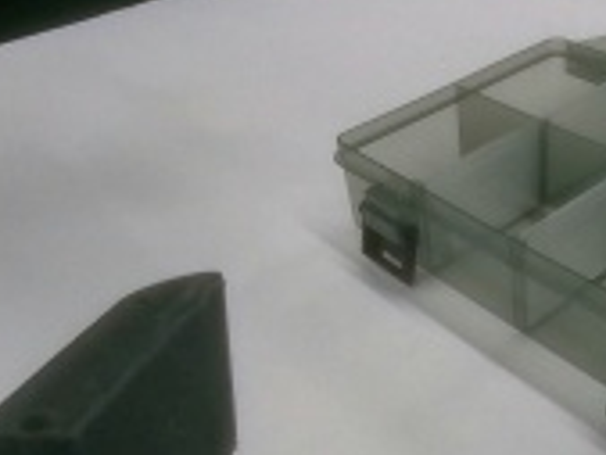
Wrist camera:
How far back from the lens is the point at (84,130)? Use inches. Use a full sentence.
The distance between the lens and the point at (84,130) is 17.2 inches.
Please identify which of the point at (457,5) and the point at (568,238) is nearest the camera. Use a full sentence.
Between the point at (457,5) and the point at (568,238), the lens is nearest to the point at (568,238).
Estimate how far from the lens the point at (26,313) is. Use inches. Use a full sentence.
Seen from the camera, the point at (26,313) lies at a depth of 12.3 inches.
Depth estimate for the point at (399,420), please. Use inches. Use a full sentence.
From the look of it, the point at (399,420) is 9.3 inches from the camera.
Distance of the point at (485,417) from camera < 20 inches? (yes/no)
yes
how far away is the point at (26,313) from the point at (485,417)
Use inches. Use a full sentence.
The distance of the point at (485,417) from the point at (26,313) is about 7.0 inches.
If you stretched a string from the point at (568,238) straight to the point at (84,130), how long would it be? Use inches. Use a full sentence.
The distance separating the point at (568,238) and the point at (84,130) is roughly 11.0 inches.
At what distance from the camera does the point at (55,180) appear? Use inches. Use a full sentence.
Measured from the camera, the point at (55,180) is 15.6 inches away.
